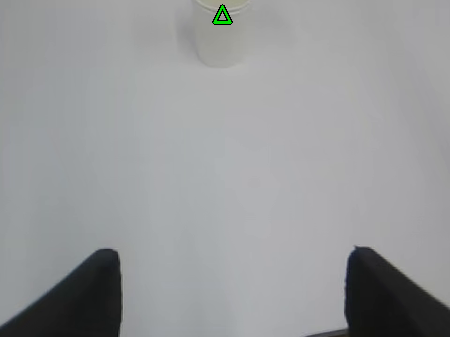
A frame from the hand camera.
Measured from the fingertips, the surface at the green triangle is 13.9 inches away.
